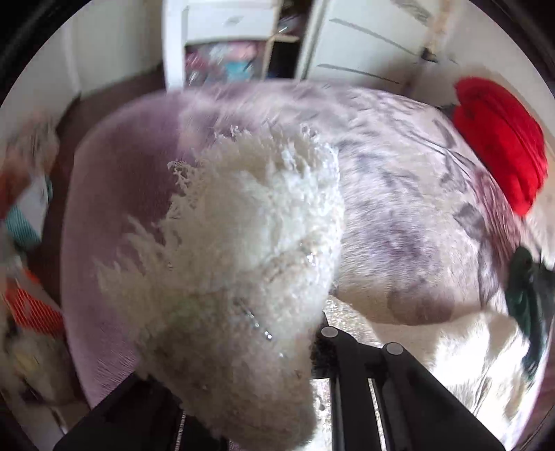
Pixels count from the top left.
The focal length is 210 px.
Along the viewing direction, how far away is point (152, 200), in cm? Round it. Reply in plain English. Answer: The distance between the lens and point (152, 200) is 22cm.
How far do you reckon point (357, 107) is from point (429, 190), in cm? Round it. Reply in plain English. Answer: Going straight from point (357, 107) to point (429, 190) covers 29cm.
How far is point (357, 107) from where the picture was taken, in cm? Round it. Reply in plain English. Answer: In this image, the depth of point (357, 107) is roughly 47cm.
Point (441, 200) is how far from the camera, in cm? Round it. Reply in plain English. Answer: Seen from the camera, point (441, 200) lies at a depth of 35cm.
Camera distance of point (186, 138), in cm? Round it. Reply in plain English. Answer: Looking through the camera, point (186, 138) is about 28cm away.
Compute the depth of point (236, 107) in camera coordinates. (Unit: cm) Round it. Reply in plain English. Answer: As far as I can tell, point (236, 107) is 35cm from the camera.
